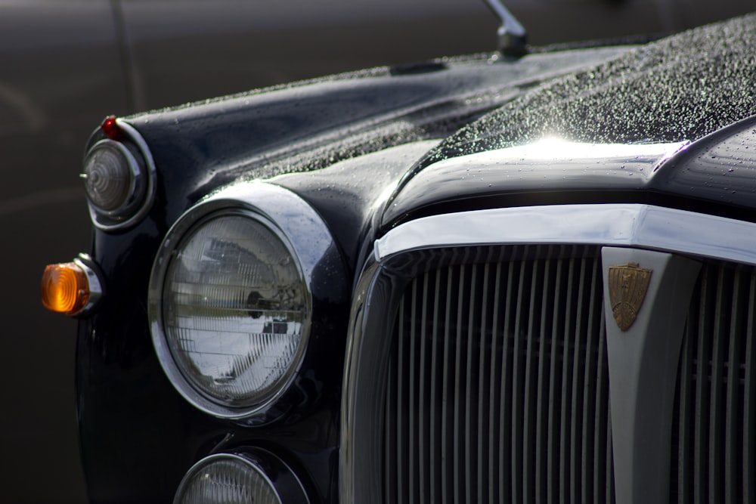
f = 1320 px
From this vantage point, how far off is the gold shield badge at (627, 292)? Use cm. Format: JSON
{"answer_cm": 100.9}
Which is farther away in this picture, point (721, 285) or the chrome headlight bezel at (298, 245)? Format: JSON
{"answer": "chrome headlight bezel at (298, 245)"}
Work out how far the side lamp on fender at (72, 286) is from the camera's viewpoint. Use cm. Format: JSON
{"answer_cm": 134.2}
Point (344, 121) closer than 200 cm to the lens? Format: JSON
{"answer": true}
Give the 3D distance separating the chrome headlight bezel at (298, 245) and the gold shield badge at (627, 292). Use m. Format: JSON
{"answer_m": 0.322}
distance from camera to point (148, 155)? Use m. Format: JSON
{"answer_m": 1.345}
